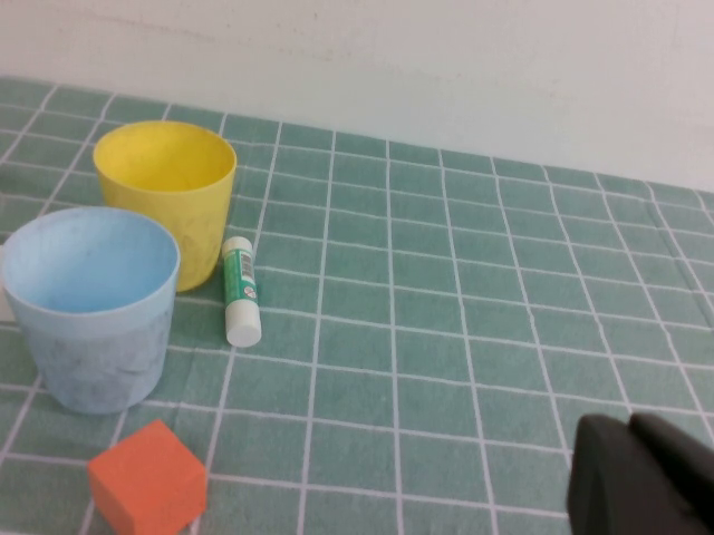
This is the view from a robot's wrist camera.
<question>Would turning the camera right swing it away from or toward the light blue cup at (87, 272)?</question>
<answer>away from</answer>
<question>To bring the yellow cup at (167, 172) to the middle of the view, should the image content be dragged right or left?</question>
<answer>right</answer>
